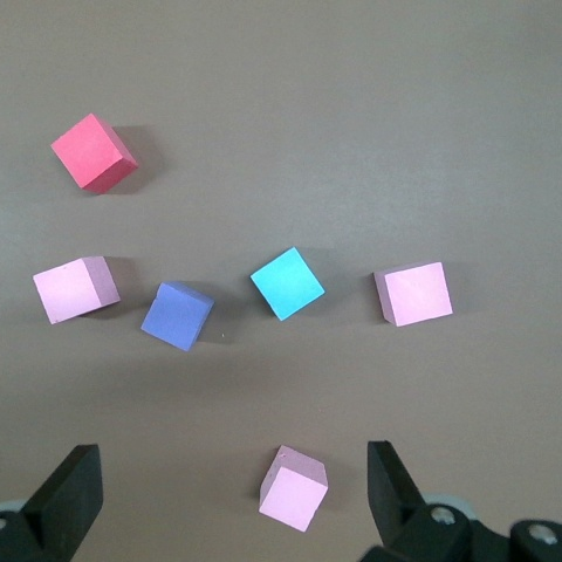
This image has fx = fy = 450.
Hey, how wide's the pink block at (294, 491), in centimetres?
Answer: 7.0 cm.
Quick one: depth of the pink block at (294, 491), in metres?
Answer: 0.512 m.
